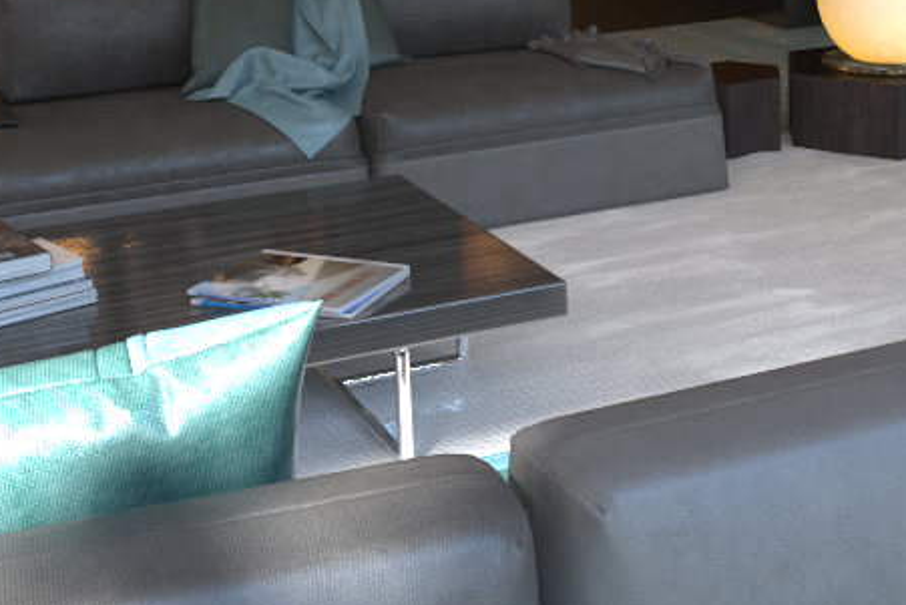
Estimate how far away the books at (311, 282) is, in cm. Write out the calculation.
Endpoints: (188, 295), (408, 268)
Real size ≈ 40.9 cm
Size in pixels = √((408 − 188)² + (295 − 268)²) = 222 px
Focal length ≈ 1780 px
Depth = focal length × real size ÷ size in pixels = 1780 × 40.9 ÷ 222 = 327.9 cm
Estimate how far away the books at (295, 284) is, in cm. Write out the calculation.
Endpoints: (188, 294), (408, 269)
Real size ≈ 40.9 cm
Size in pixels = √((408 − 188)² + (294 − 269)²) = 221 px
Depth = focal length × real size ÷ size in pixels = 1780 × 40.9 ÷ 221 = 329.4 cm
